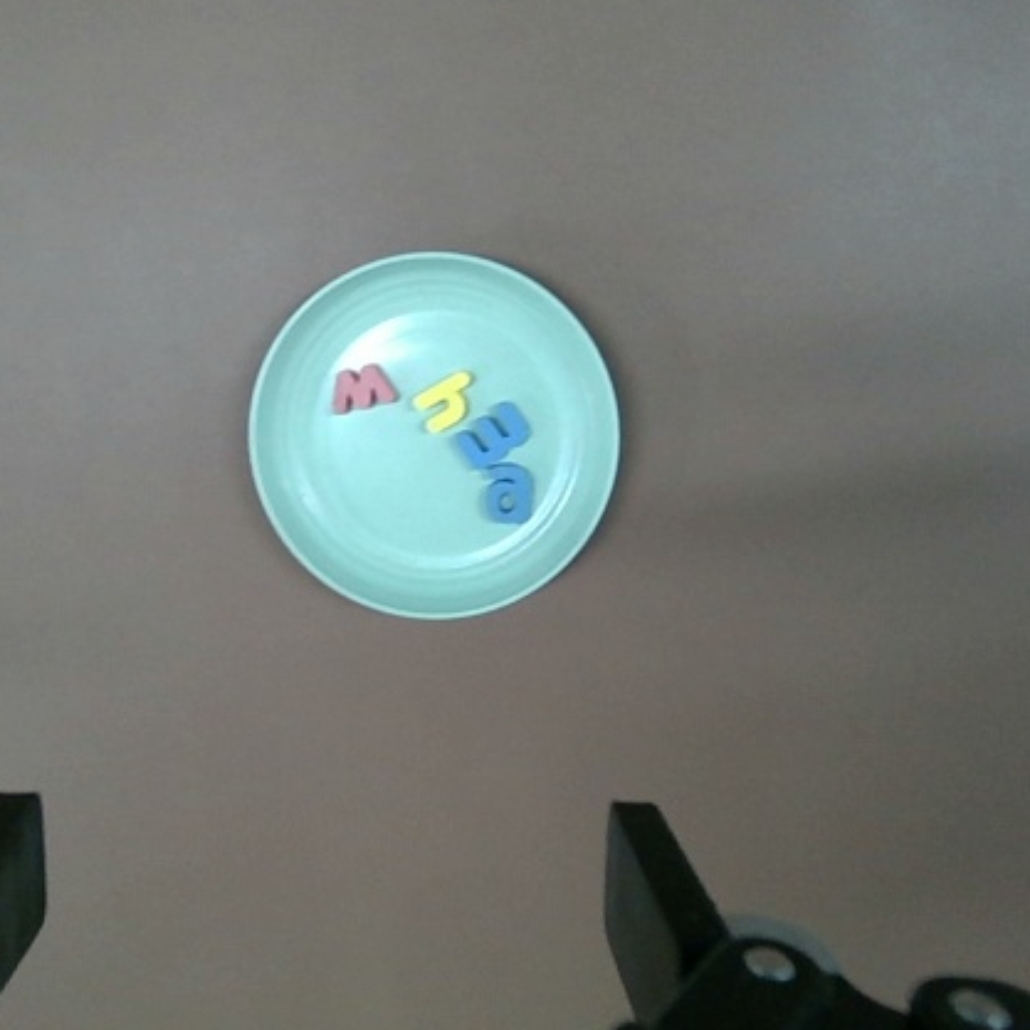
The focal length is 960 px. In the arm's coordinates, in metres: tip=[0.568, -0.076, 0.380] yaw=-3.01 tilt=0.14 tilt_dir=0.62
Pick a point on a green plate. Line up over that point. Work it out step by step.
Green plate: at (408, 529)
Going straight down, the gripper lands at: (452, 493)
Gap right in the image ≈ -0.025 m
Gap up in the image ≈ -0.021 m
Image right, in the arm's axes = (cos(yaw), sin(yaw)) = (cos(-3.01), sin(-3.01)) = (-0.991, -0.131)
Image up, in the arm's axes = (-sin(yaw), cos(yaw)) = (0.131, -0.991)
Move = gap right × image right + gap up × image up = -0.025 × (-0.991, -0.131) + (-0.021) × (0.131, -0.991) = (0.022, 0.024) m
Goal = tip + move = (0.568, -0.076) + (0.022, 0.024) = (0.590, -0.052) m
Length of the move = √(0.022² + 0.024²) = 0.033 m
Lined up before the move (within 0.02 m)? 0.033 ≥ 0.02, so no
